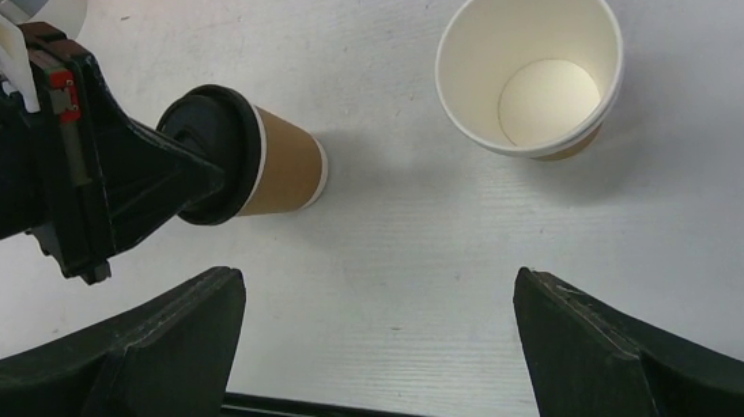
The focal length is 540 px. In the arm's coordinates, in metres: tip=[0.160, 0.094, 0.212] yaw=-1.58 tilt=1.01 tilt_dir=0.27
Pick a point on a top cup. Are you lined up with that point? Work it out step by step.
Top cup: pixel (532, 49)
Where the gripper would land if lowered straight down: (511, 244)
Gap right in the image ≈ 0.022 m
Gap up in the image ≈ 0.117 m
Image right, in the arm's axes = (cos(yaw), sin(yaw)) = (cos(-1.58), sin(-1.58)) = (-0.009, -1.000)
Image up, in the arm's axes = (-sin(yaw), cos(yaw)) = (1.000, -0.009)
Move = gap right × image right + gap up × image up = 0.022 × (-0.009, -1.000) + 0.117 × (1.000, -0.009) = (0.117, -0.023) m
Target = tip + move = (0.160, 0.094) + (0.117, -0.023) = (0.277, 0.071) m
Length of the move = √(0.117² + (-0.023)²) = 0.119 m
Lined up (within 0.02 m)? 0.119 ≥ 0.02, so no
